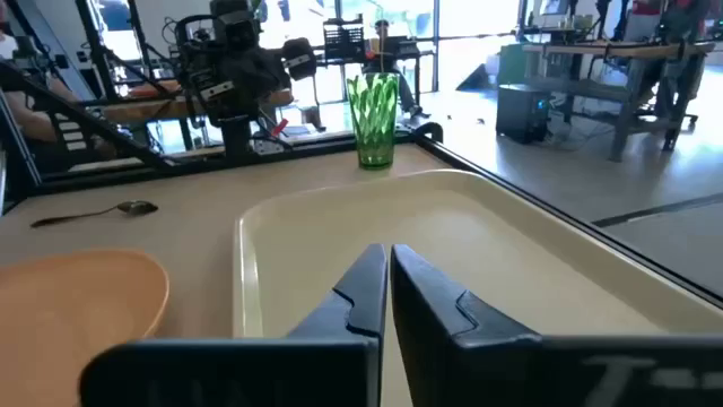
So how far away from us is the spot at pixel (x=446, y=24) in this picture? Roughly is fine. ~492cm
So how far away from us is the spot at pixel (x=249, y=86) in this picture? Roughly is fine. ~51cm
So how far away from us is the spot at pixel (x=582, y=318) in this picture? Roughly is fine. ~30cm
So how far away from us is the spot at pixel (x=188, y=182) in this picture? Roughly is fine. ~66cm
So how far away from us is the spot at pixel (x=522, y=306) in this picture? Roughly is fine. ~32cm
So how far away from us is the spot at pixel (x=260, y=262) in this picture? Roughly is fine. ~41cm
